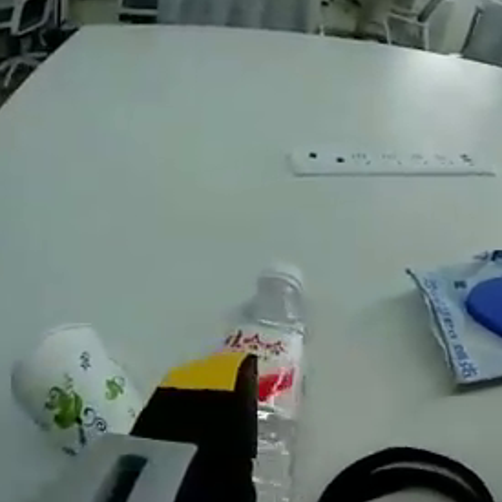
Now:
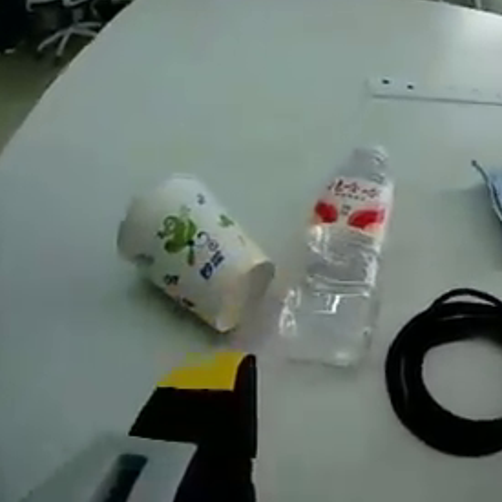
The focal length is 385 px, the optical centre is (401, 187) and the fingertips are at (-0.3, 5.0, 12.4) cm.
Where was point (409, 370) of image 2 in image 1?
out of view
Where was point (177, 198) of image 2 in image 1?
[61, 361]
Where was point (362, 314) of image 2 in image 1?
[281, 473]
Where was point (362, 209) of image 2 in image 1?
[265, 373]
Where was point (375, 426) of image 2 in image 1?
out of view
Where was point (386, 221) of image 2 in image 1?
[295, 384]
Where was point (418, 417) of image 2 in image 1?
out of view
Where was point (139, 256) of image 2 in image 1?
[34, 419]
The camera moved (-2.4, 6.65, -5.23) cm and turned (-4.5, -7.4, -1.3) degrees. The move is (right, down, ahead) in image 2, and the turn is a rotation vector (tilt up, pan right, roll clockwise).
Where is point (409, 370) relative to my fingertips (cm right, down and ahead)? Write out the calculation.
Match in image 1: out of view, so can't triangulate
Estimated depth ≈ 21.0 cm
Right of the camera ≈ 0.5 cm
Down from the camera ≈ 10.8 cm
From the fingertips = (right, down, depth) − fingertips = (0.5, 10.8, 21.0) − (-0.3, 5.0, 12.4) = (0.8, 5.8, 8.6) cm
Would the fingertips close on that exact spot? no
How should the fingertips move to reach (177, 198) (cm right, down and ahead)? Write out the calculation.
Match in image 1: (61, 361)
Lens distortion: too large to triangulate
Estimated depth ≈ 19.7 cm
Right of the camera ≈ -13.0 cm
Down from the camera ≈ 0.6 cm
From the fingertips = (right, down, depth) − fingertips = (-13.0, 0.6, 19.7) − (-0.3, 5.0, 12.4) = (-12.7, -4.4, 7.3) cm
Would the fingertips close on that exact spot? no
